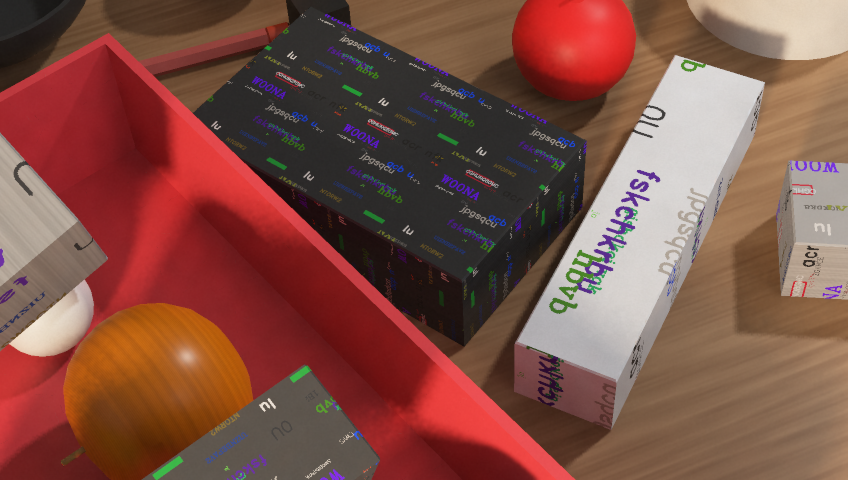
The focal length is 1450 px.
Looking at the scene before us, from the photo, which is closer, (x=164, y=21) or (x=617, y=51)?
(x=617, y=51)

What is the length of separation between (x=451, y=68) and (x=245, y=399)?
25.3 centimetres

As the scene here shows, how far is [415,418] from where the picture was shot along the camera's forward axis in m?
0.609

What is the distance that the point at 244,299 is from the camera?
0.667 m

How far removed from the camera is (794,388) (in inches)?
24.73

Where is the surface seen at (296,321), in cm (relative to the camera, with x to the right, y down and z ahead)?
(-5.8, 3.7, 65.8)

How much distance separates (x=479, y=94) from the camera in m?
0.678

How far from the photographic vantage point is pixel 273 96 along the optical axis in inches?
26.89

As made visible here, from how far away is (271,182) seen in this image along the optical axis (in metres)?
0.655

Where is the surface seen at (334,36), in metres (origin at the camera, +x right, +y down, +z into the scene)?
(-0.044, -0.099, 0.707)

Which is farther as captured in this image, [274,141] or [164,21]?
[164,21]

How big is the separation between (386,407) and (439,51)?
224 mm

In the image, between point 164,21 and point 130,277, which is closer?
point 130,277

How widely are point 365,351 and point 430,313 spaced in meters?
0.045

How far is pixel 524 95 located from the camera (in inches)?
29.32

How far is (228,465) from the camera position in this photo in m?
0.452

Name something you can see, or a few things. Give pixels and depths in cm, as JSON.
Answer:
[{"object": "box", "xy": [637, 243], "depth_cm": 63.2}]

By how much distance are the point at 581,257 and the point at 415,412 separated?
9.9 centimetres
